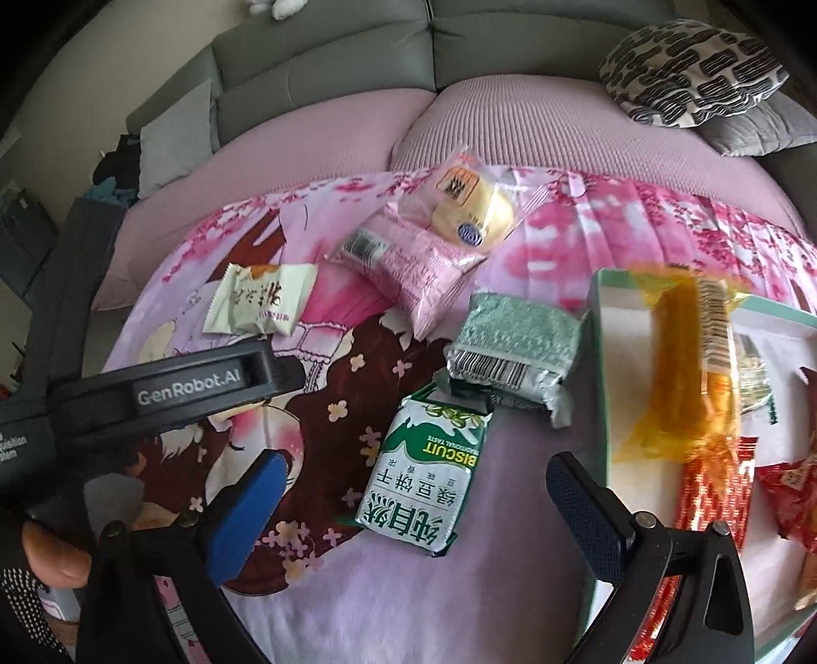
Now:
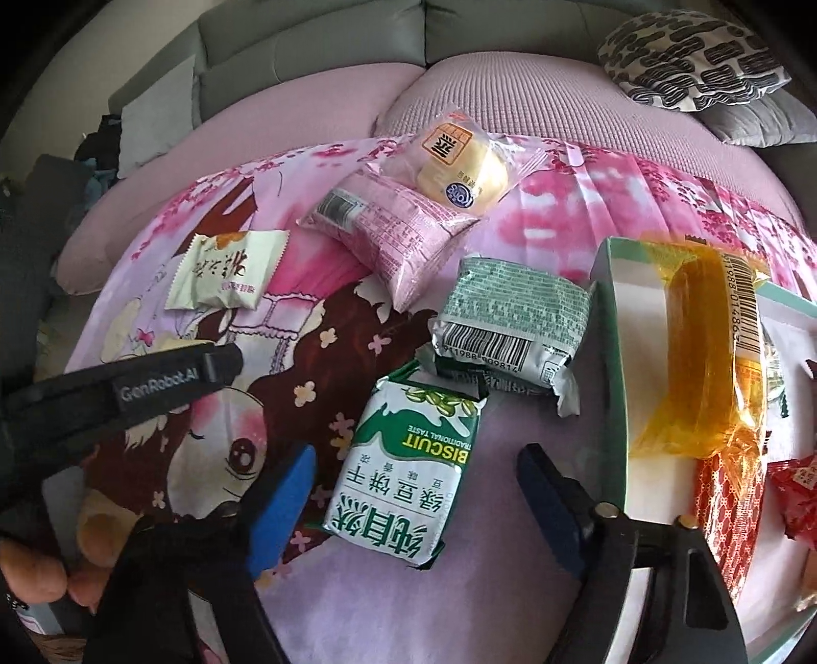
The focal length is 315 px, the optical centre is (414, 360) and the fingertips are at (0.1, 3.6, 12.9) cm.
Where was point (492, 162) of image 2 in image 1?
[498, 203]
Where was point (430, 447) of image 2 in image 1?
[445, 453]
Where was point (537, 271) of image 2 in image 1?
[536, 304]
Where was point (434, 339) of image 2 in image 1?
[448, 364]
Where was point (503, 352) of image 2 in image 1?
[505, 374]
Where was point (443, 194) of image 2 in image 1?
[455, 234]
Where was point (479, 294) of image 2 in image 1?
[486, 326]
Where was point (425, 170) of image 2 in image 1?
[438, 209]
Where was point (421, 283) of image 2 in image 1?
[437, 315]
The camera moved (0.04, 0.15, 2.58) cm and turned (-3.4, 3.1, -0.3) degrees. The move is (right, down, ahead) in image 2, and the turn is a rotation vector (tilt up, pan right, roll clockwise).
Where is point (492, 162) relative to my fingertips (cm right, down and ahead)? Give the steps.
Same point in image 1: (498, 203)
Lens distortion: too large to triangulate
Estimated depth ≈ 14.9 cm
Right of the camera ≈ 4.4 cm
Down from the camera ≈ -11.2 cm
Offset = (right, down, depth) - fingertips = (4.4, -11.2, 14.9) - (0.1, 3.6, 12.9) = (4.3, -14.8, 2.0) cm
Between the fingers? no
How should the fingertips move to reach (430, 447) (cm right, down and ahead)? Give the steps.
Same point in image 1: (445, 453)
Lens distortion: small
Without the rotation = (445, 453) rotated by (3.4, -3.1, 0.3) degrees = (427, 433)
Parallax in y = 433 - 447 = -14 px
Pixels from centre = 433 - 360 = 73 px
Depth = (focal length * move down - pixels from centre * move ahead) / parallax = (315 * 0.15 - 73 * 2.58) / (-14) = (47.25 - 188.34) / (-14) = -141.09 / (-14) = 10.1 cm
Right of the camera = (x - centre x) * depth / focal length = (430 - 414) * 10.1 / 315 = 0.5 cm
Down from the camera = (y - centre y) * depth / focal length = (447 - 360) * 10.1 / 315 = 2.8 cm
Offset = (right, down, depth) - fingertips = (0.5, 2.8, 10.1) - (0.1, 3.6, 12.9) = (0.4, -0.8, -2.8) cm
Between the fingers? maybe
